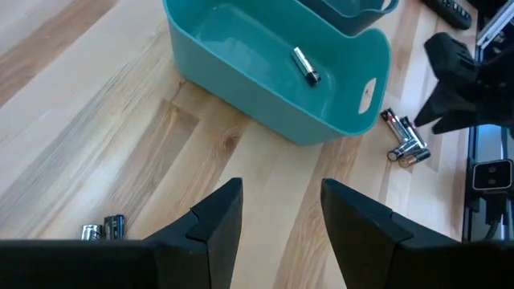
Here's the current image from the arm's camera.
<question>Which way would a fan aimed from the dark cylindrical battery near (420, 156) at the silvery battery near (91, 229) push the air, right or left as seen by the camera?</question>
<answer>left</answer>
<question>Does the dark cylindrical battery near (420, 156) lie within pixel columns width / 2 to width?</question>
<answer>yes</answer>
<question>Towing the silvery battery near (91, 229) and the dark cylindrical battery near (420, 156) away from the lens together, is the dark cylindrical battery near (420, 156) the trailing one?</question>
<answer>no</answer>
<question>If they were exactly equal in size, which would fill more of the frame: the silvery battery near (91, 229) or the dark cylindrical battery near (420, 156)?</question>
<answer>the silvery battery</answer>
